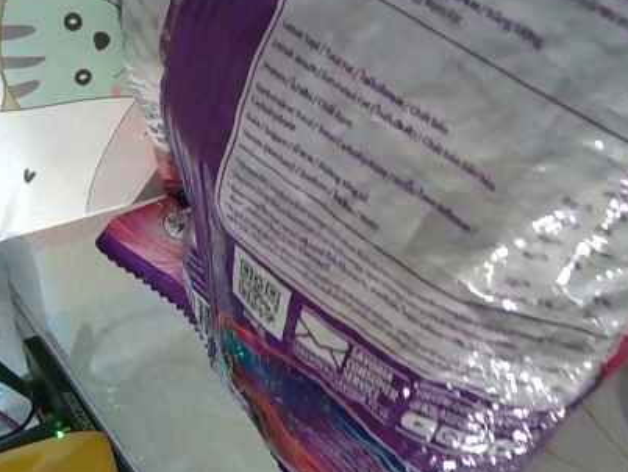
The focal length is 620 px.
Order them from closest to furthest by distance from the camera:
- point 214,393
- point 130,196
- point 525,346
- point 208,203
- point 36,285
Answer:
point 525,346 → point 208,203 → point 130,196 → point 214,393 → point 36,285

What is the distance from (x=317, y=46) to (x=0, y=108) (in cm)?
9.2

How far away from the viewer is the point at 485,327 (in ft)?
0.231

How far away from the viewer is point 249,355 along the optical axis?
0.108 metres

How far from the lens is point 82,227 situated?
290 mm

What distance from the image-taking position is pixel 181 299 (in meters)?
0.174

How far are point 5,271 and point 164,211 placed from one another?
35.5cm

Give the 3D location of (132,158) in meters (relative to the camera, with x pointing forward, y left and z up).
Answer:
(0.164, 0.047, 0.020)

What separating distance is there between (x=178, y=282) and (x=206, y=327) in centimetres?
2.3

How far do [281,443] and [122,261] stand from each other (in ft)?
0.273

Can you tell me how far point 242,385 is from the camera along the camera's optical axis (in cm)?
12.1

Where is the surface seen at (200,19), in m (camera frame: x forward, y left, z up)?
(0.086, 0.015, 0.030)

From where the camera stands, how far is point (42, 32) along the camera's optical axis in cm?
13.1

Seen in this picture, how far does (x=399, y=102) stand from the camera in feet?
0.217

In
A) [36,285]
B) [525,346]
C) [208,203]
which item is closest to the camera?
[525,346]

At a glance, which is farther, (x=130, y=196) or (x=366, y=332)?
(x=130, y=196)

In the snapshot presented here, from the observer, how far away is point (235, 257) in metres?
0.094

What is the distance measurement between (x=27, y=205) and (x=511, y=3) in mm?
132

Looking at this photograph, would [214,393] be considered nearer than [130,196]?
No

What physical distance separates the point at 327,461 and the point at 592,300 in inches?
2.34

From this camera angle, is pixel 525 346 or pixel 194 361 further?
pixel 194 361

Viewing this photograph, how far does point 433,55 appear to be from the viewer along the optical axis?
6.2 centimetres

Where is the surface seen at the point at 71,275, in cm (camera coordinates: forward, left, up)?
(33.3, 12.7, -2.1)
